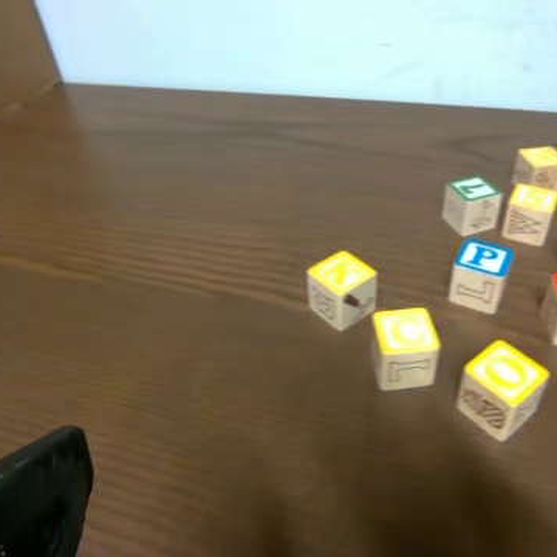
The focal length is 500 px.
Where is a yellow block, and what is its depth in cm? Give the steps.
Position in the image: (512, 376)
Endpoints: (479, 354), (533, 390)
Size in the image = √((533 - 479)² + (390 - 354)²) = 65 px
Actual size ≈ 2.9 cm
Distance from the camera = focal length · actual size / size in the image = 500 · 2.9 / 65 = 22.3 cm
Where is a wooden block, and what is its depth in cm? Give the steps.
Position in the image: (406, 342)
Endpoints: (402, 310), (410, 387)
Size in the image = √((410 - 402)² + (387 - 310)²) = 77 px
Actual size ≈ 4.1 cm
Distance from the camera = focal length · actual size / size in the image = 500 · 4.1 / 77 = 26.6 cm
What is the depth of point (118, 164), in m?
0.475
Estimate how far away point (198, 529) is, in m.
0.215
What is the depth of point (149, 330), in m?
0.308
